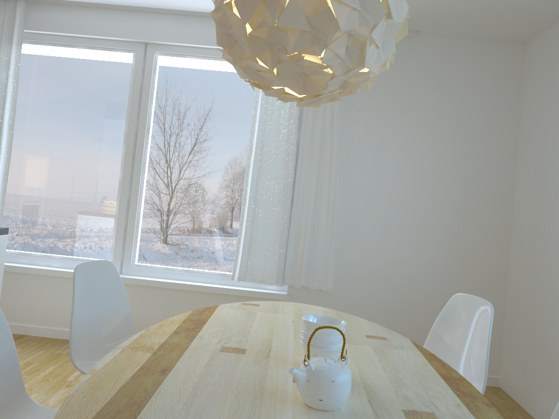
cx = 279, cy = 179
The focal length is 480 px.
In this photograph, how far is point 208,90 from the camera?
13.2 feet

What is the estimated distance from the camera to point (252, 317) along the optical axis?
2.19 metres

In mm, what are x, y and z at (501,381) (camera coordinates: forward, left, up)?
(3705, -1706, -1550)

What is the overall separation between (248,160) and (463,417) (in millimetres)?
2771

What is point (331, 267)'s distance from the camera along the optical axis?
3743 mm

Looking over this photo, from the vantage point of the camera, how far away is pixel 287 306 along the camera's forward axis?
98.5 inches

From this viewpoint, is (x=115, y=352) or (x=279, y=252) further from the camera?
(x=279, y=252)

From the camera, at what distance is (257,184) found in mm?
3830

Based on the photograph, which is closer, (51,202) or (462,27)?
(462,27)

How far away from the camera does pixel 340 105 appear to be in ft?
12.5

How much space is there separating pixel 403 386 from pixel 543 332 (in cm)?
218

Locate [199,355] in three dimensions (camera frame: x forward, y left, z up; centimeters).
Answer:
(161, 27, -59)

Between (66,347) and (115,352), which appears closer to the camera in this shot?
(115,352)

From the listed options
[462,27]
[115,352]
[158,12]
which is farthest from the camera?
[158,12]

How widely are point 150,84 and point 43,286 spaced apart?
185cm

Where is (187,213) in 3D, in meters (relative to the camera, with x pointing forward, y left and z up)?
(3.97, 0.76, -0.28)

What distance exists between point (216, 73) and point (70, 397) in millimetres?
3152

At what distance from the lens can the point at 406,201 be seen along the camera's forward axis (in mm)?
3825

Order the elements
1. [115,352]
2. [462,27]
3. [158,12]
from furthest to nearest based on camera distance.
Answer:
[158,12] → [462,27] → [115,352]

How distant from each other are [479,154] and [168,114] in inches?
99.7

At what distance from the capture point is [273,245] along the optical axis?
3.72 metres

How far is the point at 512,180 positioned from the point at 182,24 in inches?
115

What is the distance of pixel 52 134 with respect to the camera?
4037 millimetres
